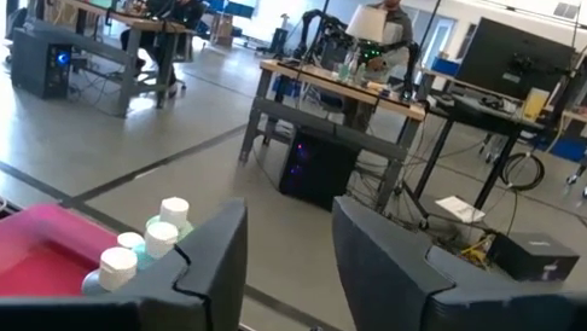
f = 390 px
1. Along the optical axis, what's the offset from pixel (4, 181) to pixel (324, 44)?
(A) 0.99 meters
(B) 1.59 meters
(A) 0.99 meters
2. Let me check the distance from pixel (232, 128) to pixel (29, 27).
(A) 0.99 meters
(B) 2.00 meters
(B) 2.00 meters
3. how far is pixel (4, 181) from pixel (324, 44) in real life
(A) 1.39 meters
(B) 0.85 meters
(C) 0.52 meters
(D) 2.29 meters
(D) 2.29 meters
